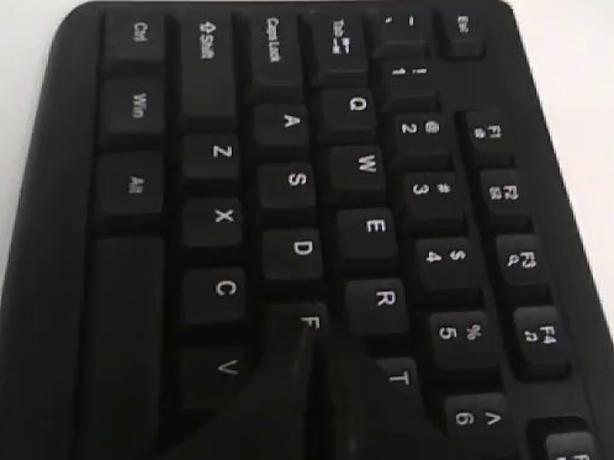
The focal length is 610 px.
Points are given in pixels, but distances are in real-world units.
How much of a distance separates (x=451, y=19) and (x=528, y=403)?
11.2 cm

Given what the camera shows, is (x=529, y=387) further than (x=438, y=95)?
No

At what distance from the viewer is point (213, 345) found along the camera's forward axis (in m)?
0.136

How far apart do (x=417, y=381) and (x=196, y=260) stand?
0.189 ft

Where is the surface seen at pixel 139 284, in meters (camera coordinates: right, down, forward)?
(-0.038, 0.012, 0.139)

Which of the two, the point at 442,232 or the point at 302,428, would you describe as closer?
the point at 302,428

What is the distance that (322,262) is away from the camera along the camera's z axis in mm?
147

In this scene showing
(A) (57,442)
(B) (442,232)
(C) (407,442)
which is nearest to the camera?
(C) (407,442)

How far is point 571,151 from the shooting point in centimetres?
18.5

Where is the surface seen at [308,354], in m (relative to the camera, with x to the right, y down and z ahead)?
(0.000, 0.020, 0.100)

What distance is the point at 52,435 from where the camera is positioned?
12.7cm

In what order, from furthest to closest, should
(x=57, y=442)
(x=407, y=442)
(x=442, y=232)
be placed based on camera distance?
(x=442, y=232), (x=57, y=442), (x=407, y=442)

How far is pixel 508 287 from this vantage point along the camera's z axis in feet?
0.481

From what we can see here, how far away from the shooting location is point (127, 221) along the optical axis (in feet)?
0.480

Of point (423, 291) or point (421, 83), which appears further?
point (421, 83)

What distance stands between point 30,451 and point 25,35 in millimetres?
119

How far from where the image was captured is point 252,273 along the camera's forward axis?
14.4 cm

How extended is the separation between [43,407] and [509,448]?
0.099 m

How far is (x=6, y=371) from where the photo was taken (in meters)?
0.133

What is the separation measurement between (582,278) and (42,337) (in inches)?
5.08

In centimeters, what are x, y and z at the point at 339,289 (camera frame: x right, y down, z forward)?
(0.8, 1.4, 14.4)

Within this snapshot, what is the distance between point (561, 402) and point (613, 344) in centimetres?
2.1

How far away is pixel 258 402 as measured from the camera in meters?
0.084
